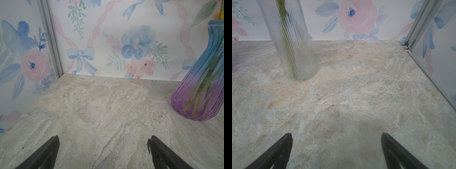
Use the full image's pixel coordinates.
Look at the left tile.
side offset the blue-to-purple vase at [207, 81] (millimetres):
256 right
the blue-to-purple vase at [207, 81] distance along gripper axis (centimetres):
14.6
